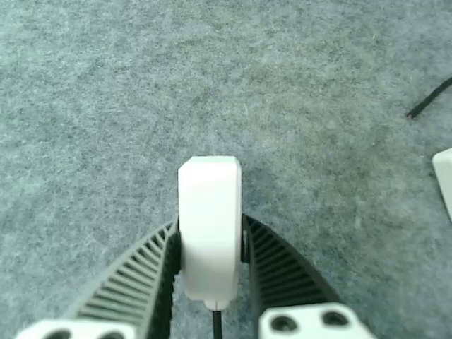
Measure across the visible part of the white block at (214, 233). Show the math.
Physical size: about 2.2 cm
Opposite edges: (180, 233), (240, 233)
Size in the image = 240 - 180 = 60 px
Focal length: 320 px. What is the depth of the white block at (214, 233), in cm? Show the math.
Distance from the camera = focal length * physical size / size in the image = 320 * 2.2 / 60 = 11.7 cm
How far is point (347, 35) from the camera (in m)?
0.211
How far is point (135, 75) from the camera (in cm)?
19.9
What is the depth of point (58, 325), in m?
0.072
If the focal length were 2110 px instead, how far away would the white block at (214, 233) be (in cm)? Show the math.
Distance from the camera = focal length * physical size / size in the image = 2110 * 2.2 / 60 = 77.4 cm
